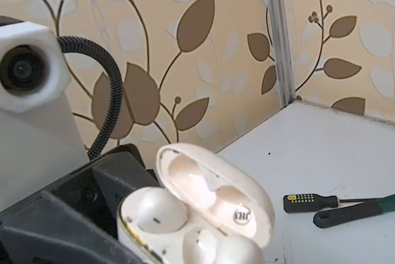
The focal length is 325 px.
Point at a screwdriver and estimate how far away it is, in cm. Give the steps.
Pixel: (306, 198)
Opposite edges: (283, 204), (368, 199)
Size in pixels = sqrt((368 - 283)**2 + (204 - 199)**2) = 85 px
True size ~ 14.0 cm
Distance = focal length * true size / size in pixels = 325 * 14.0 / 85 = 53.5 cm
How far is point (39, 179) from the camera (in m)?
0.17
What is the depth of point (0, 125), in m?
0.15
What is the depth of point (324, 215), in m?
0.53
